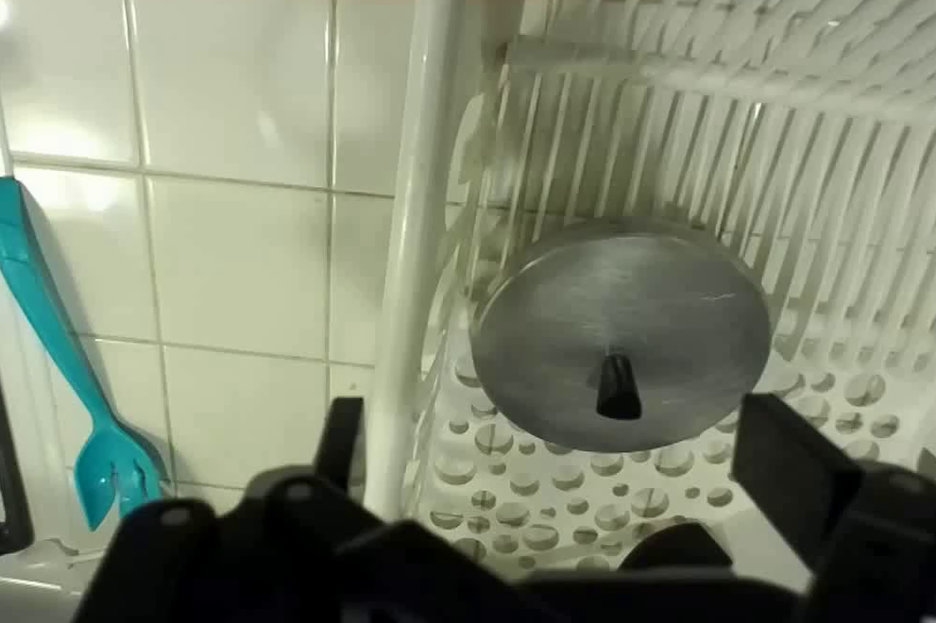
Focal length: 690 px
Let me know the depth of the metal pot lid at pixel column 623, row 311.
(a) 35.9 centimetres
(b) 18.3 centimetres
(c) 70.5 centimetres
a
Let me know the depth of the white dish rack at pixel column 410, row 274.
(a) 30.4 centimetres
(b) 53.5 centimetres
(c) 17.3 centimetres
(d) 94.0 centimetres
a
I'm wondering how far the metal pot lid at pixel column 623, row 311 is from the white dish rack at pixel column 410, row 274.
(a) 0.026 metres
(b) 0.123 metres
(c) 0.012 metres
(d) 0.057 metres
b
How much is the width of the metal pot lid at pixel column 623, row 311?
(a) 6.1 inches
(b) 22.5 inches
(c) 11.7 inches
a
